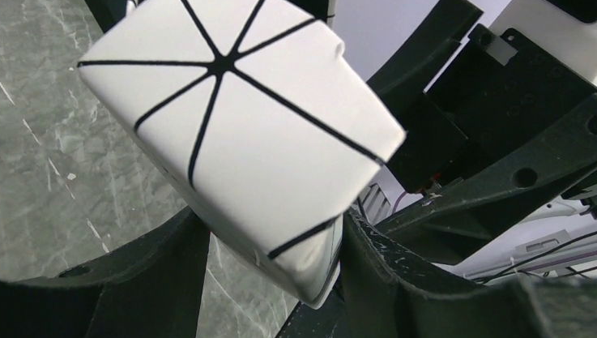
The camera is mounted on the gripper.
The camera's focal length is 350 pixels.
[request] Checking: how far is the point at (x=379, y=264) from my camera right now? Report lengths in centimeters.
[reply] 8.5
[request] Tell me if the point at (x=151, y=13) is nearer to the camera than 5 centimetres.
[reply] No.
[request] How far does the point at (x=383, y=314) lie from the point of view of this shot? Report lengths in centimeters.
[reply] 7.9
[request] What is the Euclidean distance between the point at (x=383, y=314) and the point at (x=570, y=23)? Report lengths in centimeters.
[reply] 17.0
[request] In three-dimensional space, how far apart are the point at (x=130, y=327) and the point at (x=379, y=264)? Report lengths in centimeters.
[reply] 5.7
